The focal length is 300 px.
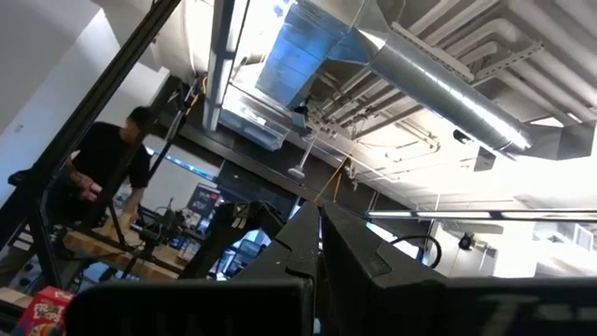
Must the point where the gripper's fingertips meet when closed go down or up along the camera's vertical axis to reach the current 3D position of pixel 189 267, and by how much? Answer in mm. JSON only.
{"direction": "down", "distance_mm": 213}

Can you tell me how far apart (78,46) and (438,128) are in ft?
11.725

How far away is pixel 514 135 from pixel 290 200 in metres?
2.874

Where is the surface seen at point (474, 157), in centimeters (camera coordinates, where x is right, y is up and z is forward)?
(165.8, 5.7, 288.1)

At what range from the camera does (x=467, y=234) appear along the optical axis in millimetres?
3999

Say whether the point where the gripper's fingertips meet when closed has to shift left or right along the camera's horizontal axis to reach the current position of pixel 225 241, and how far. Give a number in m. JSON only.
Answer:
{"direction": "left", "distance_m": 0.172}

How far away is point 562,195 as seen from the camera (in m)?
2.595

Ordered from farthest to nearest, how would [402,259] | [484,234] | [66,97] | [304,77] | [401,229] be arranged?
[401,229] > [484,234] > [66,97] > [304,77] > [402,259]

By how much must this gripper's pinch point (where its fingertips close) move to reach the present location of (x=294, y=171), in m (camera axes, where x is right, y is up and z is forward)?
(-0.077, -0.093, 4.232)

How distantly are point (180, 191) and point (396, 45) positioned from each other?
300.7cm

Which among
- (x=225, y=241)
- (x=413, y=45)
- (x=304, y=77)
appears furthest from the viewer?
(x=304, y=77)

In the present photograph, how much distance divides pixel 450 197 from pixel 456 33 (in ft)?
7.421

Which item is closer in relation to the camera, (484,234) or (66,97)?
(66,97)

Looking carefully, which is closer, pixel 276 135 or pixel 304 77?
pixel 304 77

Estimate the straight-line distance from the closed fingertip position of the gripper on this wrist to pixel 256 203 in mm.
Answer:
554

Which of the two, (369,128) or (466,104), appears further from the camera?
(369,128)

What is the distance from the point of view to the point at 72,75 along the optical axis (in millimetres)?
3041

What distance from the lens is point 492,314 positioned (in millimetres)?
38

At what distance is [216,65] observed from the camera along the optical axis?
8.284 ft

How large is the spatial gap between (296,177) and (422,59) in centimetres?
276.1

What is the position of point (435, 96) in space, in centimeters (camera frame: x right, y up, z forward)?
(89.3, 43.8, 200.3)

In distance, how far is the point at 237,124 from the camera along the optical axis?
13.716ft

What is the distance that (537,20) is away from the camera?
1.658m

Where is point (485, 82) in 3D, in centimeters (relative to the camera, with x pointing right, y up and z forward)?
(134.8, 58.3, 219.7)

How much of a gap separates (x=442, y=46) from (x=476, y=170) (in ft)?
4.034

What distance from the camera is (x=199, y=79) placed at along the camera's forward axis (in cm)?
376.0

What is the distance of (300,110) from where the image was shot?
330.8 cm
